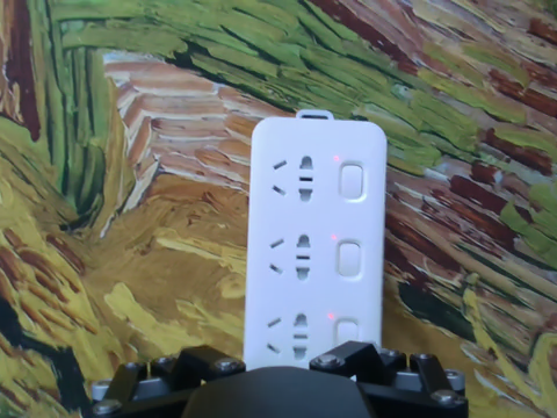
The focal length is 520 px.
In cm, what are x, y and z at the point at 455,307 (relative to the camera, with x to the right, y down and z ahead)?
(10.5, 5.8, 31.1)

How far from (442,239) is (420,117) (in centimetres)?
7.3

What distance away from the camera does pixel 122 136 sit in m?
0.301

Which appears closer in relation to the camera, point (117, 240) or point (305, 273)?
point (305, 273)

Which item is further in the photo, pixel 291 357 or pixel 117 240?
pixel 117 240

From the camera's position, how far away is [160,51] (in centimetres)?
30.2

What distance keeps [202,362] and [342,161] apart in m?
0.161

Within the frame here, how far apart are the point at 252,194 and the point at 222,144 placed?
44 mm

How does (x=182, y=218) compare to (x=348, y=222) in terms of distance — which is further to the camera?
(x=182, y=218)

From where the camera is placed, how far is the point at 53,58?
0.299 meters

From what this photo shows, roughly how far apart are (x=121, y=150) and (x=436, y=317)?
0.209m

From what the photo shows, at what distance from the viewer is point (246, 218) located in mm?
304

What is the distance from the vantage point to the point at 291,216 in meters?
0.277

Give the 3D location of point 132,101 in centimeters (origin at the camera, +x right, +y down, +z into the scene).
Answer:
(-8.3, -6.1, 30.1)

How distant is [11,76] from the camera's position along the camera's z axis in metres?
0.299

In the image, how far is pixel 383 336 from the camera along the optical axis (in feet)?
1.016

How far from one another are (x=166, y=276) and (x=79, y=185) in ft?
0.235

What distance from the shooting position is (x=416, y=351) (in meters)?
0.311

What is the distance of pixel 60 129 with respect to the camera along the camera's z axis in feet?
0.984

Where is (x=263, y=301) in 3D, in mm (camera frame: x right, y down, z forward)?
(-8, 49, 278)

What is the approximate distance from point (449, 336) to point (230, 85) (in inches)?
7.72
